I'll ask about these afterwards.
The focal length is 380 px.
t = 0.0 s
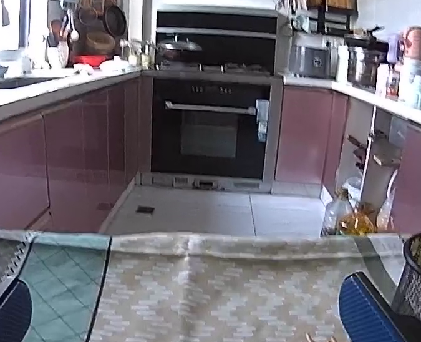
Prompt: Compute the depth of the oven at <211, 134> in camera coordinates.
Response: 2.49 m

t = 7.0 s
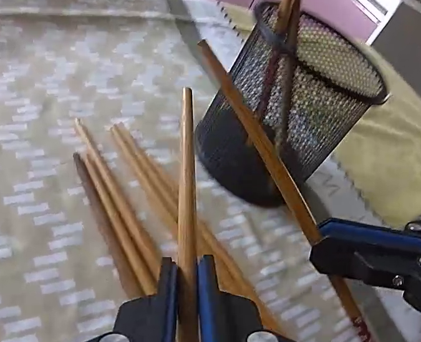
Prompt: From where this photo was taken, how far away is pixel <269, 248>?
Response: 0.22 m

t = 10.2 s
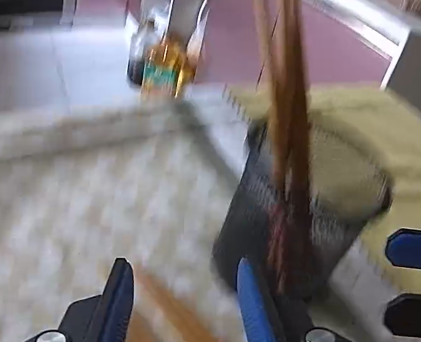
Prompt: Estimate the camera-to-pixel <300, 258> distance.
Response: 0.20 m

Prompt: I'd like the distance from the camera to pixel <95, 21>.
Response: 2.26 m

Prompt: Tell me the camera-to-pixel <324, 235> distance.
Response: 0.19 m

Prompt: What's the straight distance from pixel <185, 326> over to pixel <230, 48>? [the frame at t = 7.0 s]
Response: 0.29 m

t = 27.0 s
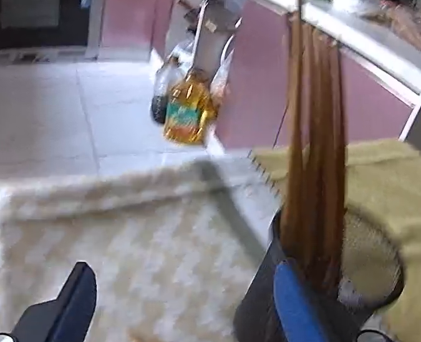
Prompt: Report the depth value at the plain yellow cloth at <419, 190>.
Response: 0.46 m

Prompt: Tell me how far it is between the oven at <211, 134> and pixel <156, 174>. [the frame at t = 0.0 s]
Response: 0.46 m

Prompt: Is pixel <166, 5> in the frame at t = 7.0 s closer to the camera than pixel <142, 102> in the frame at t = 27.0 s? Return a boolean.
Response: True

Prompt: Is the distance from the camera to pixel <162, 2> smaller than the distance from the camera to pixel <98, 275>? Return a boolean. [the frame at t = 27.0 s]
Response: False

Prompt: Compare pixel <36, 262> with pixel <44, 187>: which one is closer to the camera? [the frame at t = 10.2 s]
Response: Pixel <36, 262>

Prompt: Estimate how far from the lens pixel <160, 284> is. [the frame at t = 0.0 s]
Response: 0.34 m

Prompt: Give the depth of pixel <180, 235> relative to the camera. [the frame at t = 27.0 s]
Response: 0.32 m

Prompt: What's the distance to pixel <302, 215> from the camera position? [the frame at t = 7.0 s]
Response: 0.17 m

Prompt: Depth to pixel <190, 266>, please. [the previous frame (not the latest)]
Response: 0.25 m

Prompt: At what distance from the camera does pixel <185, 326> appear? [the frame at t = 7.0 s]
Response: 0.11 m

